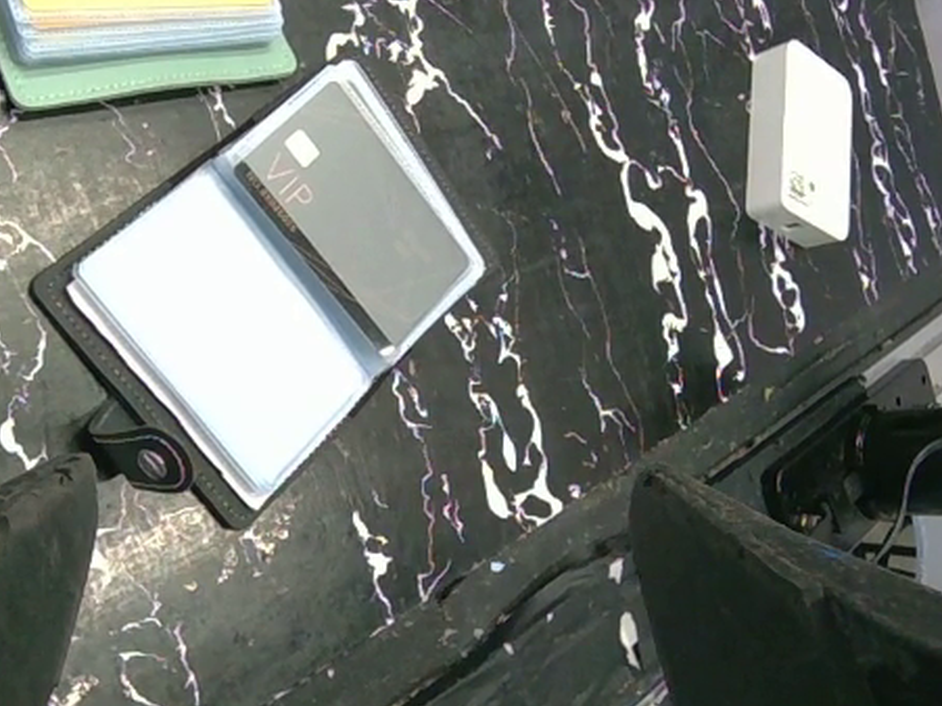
Operator: If the black card holder at pixel (134, 435) were shoved to the left across the picture, would it head toward the middle or the edge?
Robot: the edge
Operator: Which side of the frame should the arm head for if it wants to avoid the black card holder at pixel (134, 435): right or left?
Robot: right
